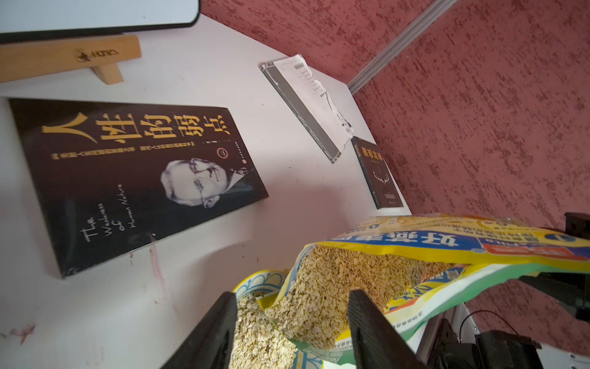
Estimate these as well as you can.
Give me the side offset to the dark portrait book at (138, 171), measured from the fingertips. Reply in plain English. The left/right displacement of the dark portrait book at (138, 171) relative to the tool tip is 0.155m to the left.
Project the fingertip-to-dark portrait book at (138, 171) vector onto the approach axis: how long is it? Reply in plain English. The approach-axis offset between the TCP and the dark portrait book at (138, 171) is 0.128m.
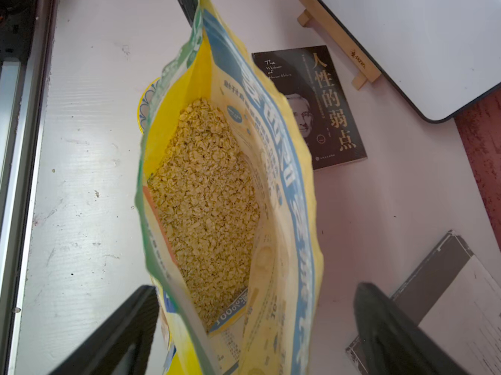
Give me the side offset to the dark book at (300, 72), measured from the fingertips. Reply in plain English. The left/right displacement of the dark book relative to the tool tip is 0.080m to the right.
Project the fingertip-to-dark book vector onto the approach axis: how long is it? Reply in plain English. The approach-axis offset between the TCP and the dark book is 0.394m.
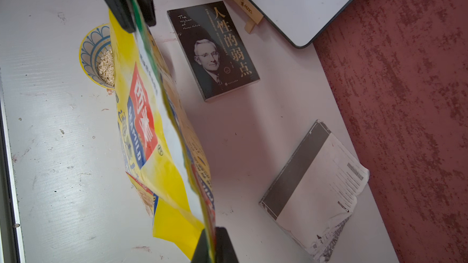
Give me the side offset to the dark book at (223, 68), measured from the fingertips. Reply in plain English. The left/right displacement of the dark book at (223, 68) relative to the tool tip is 0.021m to the right.
Project the fingertip-to-dark book at (223, 68) vector onto the approach axis: how long is it? Reply in plain English. The approach-axis offset between the TCP and the dark book at (223, 68) is 0.364m.
